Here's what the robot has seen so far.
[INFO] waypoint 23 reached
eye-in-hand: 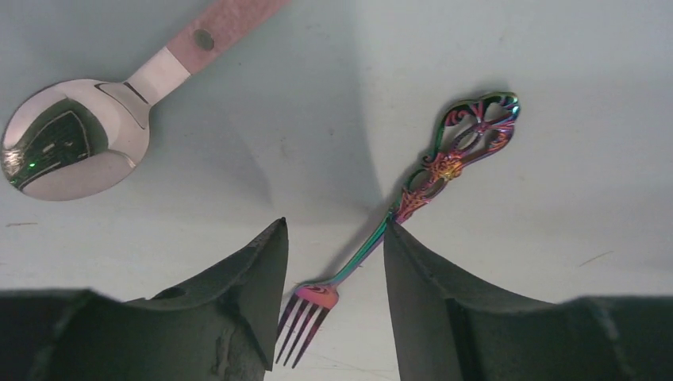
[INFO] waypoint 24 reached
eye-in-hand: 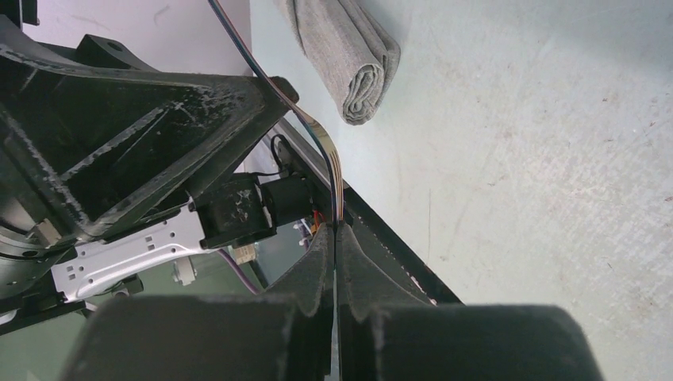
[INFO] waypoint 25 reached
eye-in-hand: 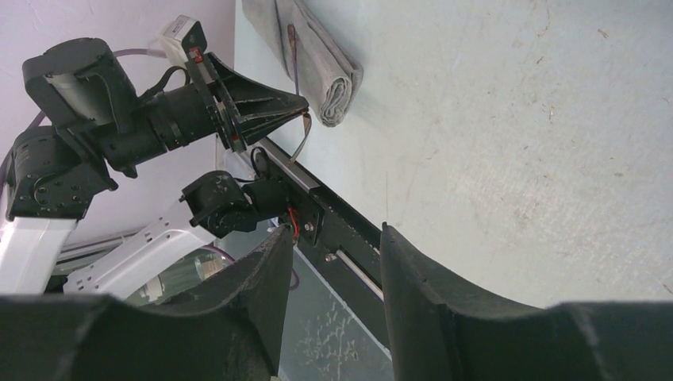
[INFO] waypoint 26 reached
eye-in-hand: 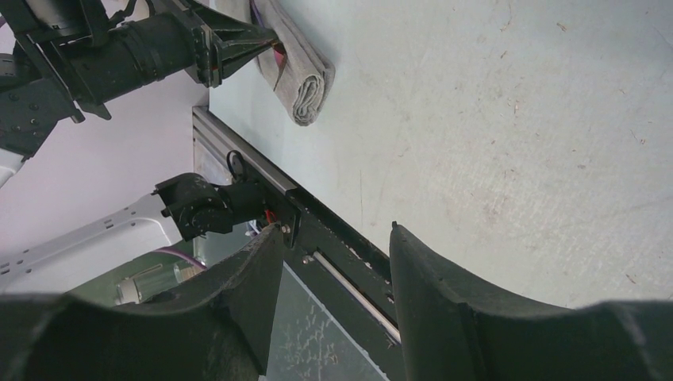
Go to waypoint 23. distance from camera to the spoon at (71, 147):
123 mm
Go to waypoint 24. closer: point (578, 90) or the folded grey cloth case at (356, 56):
point (578, 90)
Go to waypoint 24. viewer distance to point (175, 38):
566 mm
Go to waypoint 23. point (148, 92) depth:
126 mm
